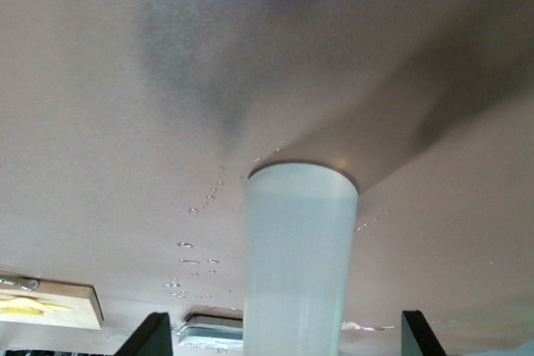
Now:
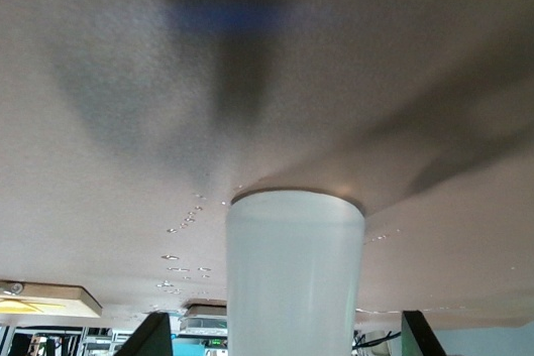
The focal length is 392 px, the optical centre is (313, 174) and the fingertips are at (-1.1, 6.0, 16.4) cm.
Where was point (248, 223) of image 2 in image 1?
[262, 198]
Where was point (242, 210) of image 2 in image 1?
[258, 184]
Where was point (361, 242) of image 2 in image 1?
[354, 224]
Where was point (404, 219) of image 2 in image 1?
[394, 198]
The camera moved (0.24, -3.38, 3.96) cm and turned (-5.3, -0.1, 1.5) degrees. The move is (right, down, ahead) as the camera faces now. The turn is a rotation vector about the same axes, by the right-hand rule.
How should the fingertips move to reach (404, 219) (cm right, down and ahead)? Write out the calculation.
Same point in image 1: (394, 198)
Lens distortion: small
With the camera's turn undone = (394, 198) rotated by (5.3, 0.1, -1.5) degrees = (395, 160)
Shift in y = 160 - 219 = -59 px
Pixels from centre = 160 - 174 = -14 px
Depth = (focal length * move down - pixels from centre * move ahead) / shift = (392 * (-3.38) - (-14) * 3.96) / (-59) = (-1324.96 - (-55.44)) / (-59) = -1269.52 / (-59) = 21.5 cm
Right of the camera = (x - centre x) * depth / focal length = (404 - 313) * 21.5 / 392 = 5.0 cm
Down from the camera = (y - centre y) * depth / focal length = (219 - 174) * 21.5 / 392 = 2.5 cm
Offset = (right, down, depth) - fingertips = (5.0, 2.5, 21.5) - (-1.1, 6.0, 16.4) = (6.1, -3.5, 5.1) cm
Between the fingers? no
